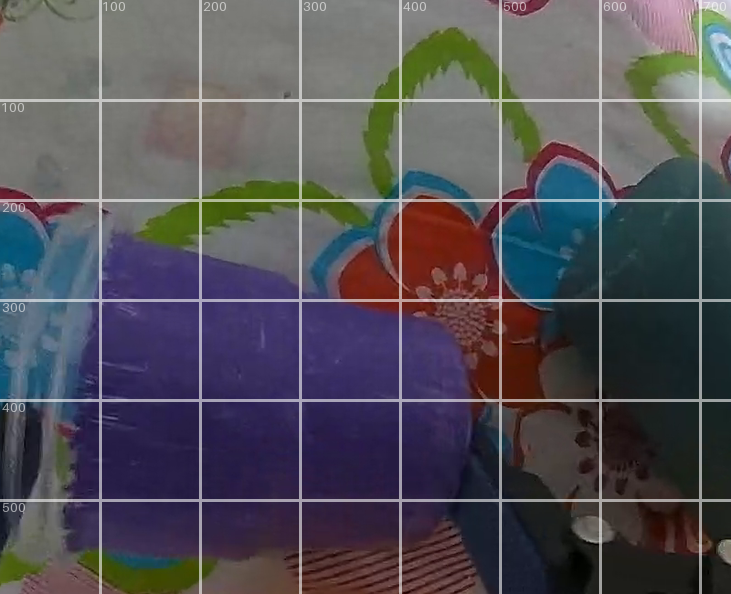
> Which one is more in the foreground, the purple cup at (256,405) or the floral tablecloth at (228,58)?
purple cup
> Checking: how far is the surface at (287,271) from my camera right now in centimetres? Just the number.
15.3
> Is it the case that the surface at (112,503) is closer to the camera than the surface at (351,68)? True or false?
True
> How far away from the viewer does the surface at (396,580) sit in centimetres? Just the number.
14.4
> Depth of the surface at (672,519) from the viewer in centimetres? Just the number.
15.9
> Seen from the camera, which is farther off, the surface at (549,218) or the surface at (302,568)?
surface at (549,218)
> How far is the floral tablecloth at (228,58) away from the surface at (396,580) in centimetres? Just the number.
16.4
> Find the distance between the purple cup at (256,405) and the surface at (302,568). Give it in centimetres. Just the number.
7.7
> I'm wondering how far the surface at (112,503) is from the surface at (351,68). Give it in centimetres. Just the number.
14.1
